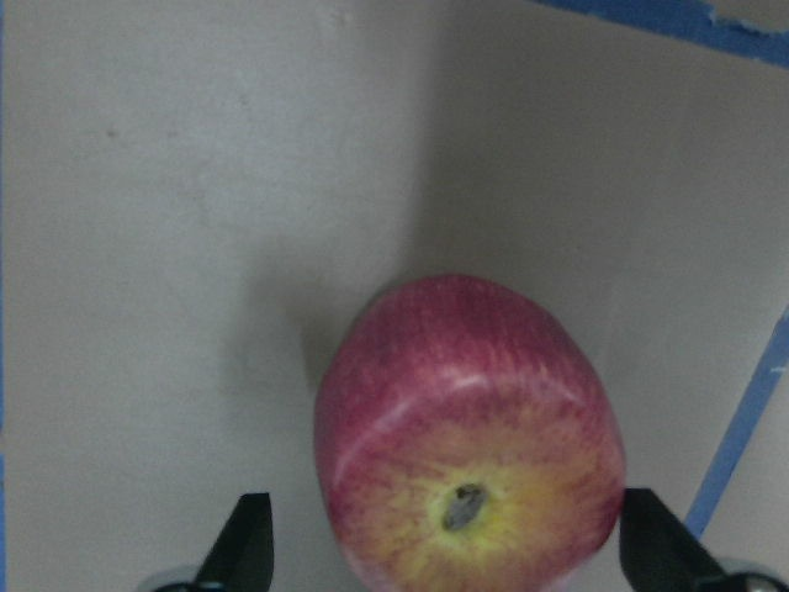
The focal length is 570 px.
<question>What about the red apple, within 2.3 cm of the jaw tips? Return JSON.</question>
<answer>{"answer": false}</answer>
